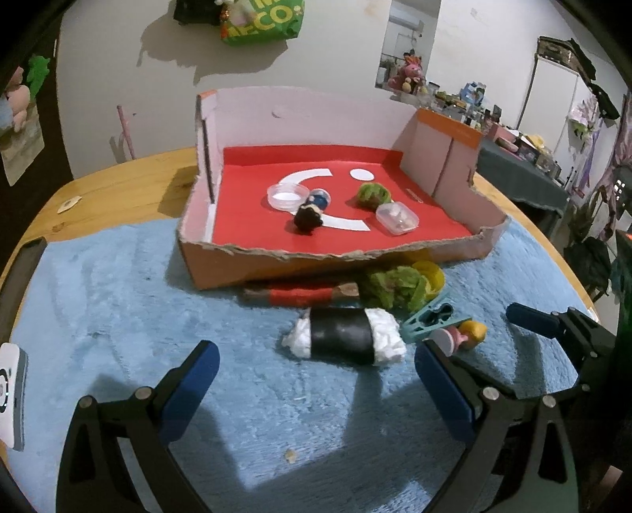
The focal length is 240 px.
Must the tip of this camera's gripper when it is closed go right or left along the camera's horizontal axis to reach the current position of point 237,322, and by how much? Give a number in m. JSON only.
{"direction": "left", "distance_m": 0.050}

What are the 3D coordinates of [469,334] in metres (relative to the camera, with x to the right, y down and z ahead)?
(0.106, 0.042, 0.140)

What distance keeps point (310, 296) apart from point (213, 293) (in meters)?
0.067

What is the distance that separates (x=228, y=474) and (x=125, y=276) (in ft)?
0.529

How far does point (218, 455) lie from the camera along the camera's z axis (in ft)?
0.295

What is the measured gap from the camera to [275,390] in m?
0.119

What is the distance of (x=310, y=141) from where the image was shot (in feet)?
0.930

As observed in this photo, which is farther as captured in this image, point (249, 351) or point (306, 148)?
point (306, 148)

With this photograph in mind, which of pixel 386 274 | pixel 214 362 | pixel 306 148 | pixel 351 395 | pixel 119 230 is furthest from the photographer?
pixel 306 148

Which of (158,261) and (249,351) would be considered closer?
(249,351)

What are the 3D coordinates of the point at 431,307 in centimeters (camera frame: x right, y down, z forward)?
(8.1, 2.3, 15.5)

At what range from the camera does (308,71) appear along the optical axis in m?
0.819

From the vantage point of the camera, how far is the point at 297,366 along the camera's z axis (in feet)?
0.426

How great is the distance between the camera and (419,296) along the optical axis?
0.475 ft

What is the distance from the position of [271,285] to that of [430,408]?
126 millimetres

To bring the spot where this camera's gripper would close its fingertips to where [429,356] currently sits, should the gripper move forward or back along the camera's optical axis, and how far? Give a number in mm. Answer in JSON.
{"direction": "back", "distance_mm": 38}

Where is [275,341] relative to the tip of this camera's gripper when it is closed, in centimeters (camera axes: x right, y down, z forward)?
(-2.5, 0.5, 0.8)

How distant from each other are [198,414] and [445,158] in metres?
0.347

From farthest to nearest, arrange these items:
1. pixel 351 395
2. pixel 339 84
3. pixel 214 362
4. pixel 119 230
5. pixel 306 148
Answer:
pixel 339 84 → pixel 306 148 → pixel 119 230 → pixel 351 395 → pixel 214 362

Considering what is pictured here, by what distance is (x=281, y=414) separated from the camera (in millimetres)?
111

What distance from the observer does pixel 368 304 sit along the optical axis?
0.520 feet

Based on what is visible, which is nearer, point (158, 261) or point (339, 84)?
point (158, 261)

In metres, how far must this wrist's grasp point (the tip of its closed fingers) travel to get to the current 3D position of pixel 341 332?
0.014

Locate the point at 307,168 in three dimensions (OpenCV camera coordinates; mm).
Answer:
(-12, -140, 293)

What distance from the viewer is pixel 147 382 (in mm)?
105

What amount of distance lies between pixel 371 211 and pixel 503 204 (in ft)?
1.147

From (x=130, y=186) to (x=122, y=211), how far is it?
0.236 feet
